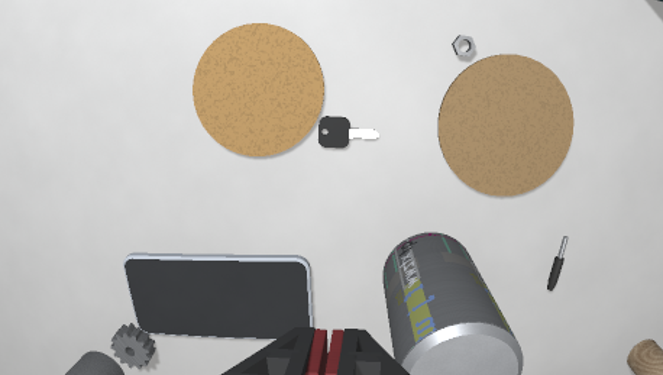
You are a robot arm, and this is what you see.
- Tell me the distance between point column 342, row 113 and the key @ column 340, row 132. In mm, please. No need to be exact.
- 12 millimetres
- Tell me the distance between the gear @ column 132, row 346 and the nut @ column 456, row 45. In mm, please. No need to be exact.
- 333 millimetres
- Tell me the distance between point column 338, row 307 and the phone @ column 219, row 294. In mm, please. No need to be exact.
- 89 millimetres
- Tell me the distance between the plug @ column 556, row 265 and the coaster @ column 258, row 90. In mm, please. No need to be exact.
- 249 millimetres
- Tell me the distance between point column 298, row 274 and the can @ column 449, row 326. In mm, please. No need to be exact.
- 140 millimetres
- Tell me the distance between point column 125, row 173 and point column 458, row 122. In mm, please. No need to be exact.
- 235 millimetres
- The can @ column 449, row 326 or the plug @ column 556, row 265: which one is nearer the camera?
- the can
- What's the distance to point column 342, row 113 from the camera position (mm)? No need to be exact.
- 294 millimetres
